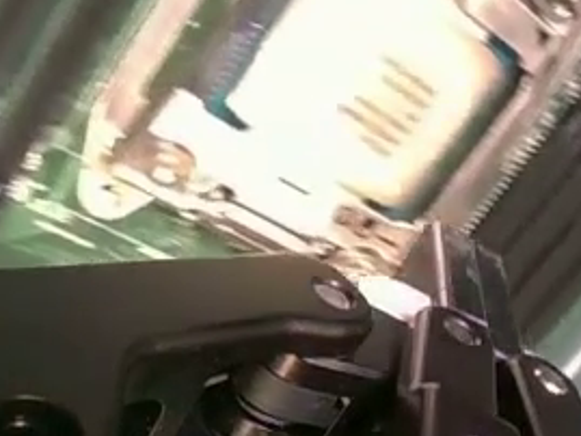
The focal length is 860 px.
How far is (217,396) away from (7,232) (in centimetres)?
8.3

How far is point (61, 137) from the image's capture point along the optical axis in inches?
6.50

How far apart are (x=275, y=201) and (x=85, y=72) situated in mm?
41

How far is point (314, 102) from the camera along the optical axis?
164mm

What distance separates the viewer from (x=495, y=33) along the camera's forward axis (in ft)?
0.544

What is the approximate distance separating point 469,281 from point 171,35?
0.225ft

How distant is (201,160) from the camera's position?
166 millimetres

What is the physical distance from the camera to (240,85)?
0.161m

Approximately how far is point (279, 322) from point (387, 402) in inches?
0.82

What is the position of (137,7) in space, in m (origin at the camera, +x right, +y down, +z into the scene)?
(-0.026, -0.036, 0.157)

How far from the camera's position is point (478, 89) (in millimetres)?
170

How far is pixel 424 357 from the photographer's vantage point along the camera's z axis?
0.105m

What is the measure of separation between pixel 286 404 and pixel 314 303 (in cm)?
1.3

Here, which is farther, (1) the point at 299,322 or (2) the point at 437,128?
(2) the point at 437,128

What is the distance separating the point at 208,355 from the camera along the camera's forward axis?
0.304 feet

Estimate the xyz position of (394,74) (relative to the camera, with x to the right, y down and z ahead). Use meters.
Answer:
(0.020, -0.027, 0.165)

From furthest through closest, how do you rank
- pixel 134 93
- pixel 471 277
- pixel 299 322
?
pixel 134 93, pixel 471 277, pixel 299 322

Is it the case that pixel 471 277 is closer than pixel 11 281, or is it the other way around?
pixel 11 281

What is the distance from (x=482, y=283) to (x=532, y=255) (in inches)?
2.51

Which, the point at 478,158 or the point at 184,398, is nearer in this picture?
the point at 184,398

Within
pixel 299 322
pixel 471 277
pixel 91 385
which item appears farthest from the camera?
pixel 471 277

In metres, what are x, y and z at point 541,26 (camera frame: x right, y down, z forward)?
(0.049, -0.038, 0.167)

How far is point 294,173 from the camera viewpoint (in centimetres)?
17.0
